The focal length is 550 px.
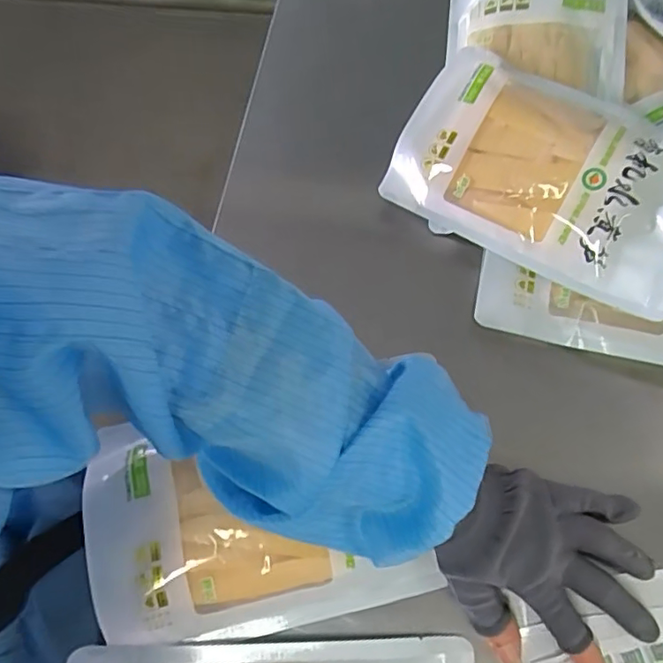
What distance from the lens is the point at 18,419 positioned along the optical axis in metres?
0.228

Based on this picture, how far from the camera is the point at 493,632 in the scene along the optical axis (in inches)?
13.60

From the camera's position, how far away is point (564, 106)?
0.436m

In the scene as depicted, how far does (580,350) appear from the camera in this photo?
0.424m

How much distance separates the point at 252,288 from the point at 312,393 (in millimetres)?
61

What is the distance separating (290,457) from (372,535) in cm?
9.6

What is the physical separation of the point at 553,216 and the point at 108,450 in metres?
0.370

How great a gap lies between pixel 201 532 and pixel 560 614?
23.3 centimetres

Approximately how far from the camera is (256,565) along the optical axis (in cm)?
36.6

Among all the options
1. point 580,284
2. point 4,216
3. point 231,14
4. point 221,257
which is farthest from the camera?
point 231,14

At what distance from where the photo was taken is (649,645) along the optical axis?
0.352 meters

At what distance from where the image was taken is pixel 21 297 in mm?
181

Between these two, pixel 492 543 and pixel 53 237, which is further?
pixel 492 543

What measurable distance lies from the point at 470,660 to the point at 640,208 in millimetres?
345

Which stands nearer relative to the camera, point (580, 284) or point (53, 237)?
point (53, 237)

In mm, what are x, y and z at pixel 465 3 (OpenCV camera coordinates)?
(128, -312, 511)

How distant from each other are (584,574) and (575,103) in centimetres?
35.6

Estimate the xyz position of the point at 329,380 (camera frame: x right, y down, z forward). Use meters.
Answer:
(0.000, 0.025, 0.288)

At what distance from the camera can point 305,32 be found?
0.640m

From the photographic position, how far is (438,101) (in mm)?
464

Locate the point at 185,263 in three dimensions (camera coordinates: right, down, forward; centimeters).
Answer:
(-6.8, -3.2, 26.5)

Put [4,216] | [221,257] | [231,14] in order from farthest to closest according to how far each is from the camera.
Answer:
[231,14], [221,257], [4,216]

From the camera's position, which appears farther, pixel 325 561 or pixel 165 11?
pixel 165 11
